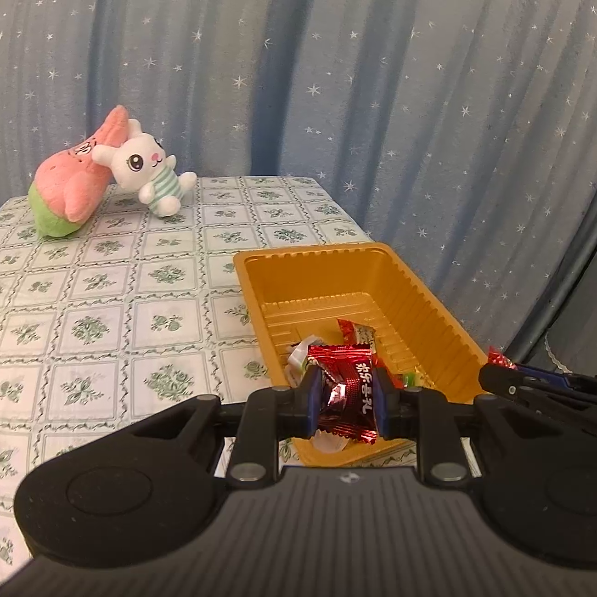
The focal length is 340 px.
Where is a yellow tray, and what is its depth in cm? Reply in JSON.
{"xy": [295, 291], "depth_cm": 43.6}
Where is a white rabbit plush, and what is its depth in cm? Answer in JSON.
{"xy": [140, 164], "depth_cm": 45.5}
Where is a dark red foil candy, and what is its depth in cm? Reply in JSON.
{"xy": [346, 401], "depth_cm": 14.6}
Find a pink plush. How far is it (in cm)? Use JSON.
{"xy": [71, 183], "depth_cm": 37.5}
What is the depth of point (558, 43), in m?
0.662
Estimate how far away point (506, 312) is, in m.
1.245
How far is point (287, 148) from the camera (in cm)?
80.2
